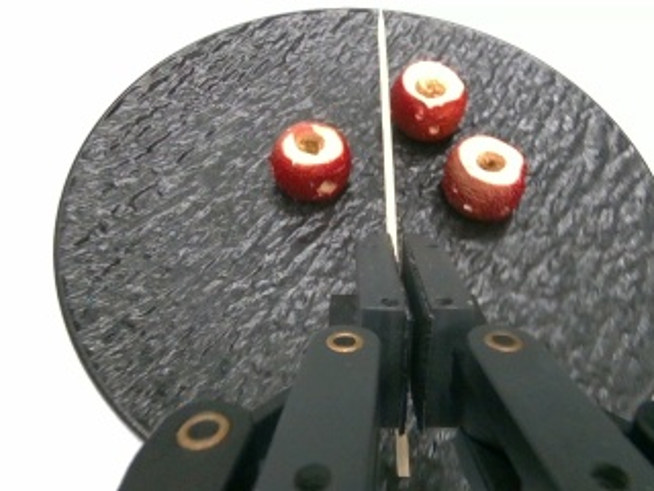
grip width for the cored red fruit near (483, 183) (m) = 0.027
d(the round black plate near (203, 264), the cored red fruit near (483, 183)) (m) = 0.096
